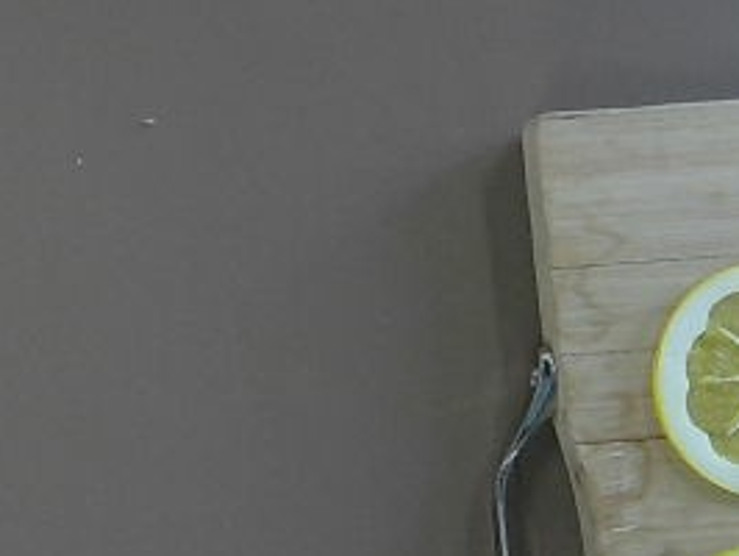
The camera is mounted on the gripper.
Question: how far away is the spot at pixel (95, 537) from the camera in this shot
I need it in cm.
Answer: 35 cm

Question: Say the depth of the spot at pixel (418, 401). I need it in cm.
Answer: 36 cm

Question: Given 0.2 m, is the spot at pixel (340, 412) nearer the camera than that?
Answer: no

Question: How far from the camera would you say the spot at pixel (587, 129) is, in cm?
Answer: 35 cm

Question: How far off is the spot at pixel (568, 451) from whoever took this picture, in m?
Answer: 0.35 m

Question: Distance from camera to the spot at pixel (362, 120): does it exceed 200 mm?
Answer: yes

